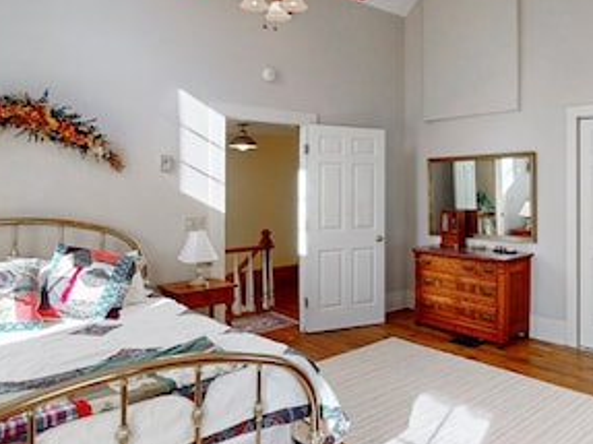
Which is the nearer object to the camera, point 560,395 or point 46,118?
point 560,395

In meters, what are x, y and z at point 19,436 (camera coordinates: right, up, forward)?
(-0.87, -0.70, 1.96)

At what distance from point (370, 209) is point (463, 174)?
1109 mm

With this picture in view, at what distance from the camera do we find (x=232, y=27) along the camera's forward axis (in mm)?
4745

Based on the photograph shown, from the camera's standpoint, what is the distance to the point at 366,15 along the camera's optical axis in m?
5.49

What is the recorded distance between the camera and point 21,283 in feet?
11.2

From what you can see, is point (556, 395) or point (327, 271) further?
point (327, 271)

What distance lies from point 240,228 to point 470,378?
5.09 m

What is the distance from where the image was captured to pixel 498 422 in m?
3.04

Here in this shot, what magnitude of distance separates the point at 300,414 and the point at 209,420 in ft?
1.39

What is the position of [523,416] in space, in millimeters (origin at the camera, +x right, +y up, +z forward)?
(1511, -1279, 3089)

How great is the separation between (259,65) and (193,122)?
0.87m

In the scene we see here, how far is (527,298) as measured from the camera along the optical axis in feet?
15.2

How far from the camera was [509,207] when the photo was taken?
4.79 meters

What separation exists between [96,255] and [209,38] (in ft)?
7.06

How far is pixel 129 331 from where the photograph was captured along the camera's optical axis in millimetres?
3072

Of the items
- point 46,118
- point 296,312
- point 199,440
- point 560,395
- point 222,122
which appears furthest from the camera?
point 296,312

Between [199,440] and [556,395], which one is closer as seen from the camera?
[199,440]

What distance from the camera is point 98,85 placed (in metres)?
4.27

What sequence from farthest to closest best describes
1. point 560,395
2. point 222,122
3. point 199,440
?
1. point 222,122
2. point 560,395
3. point 199,440

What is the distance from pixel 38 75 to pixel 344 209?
2.82m

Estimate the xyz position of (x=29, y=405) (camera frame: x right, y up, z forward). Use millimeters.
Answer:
(-774, -554, 1794)

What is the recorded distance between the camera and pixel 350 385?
12.6 feet
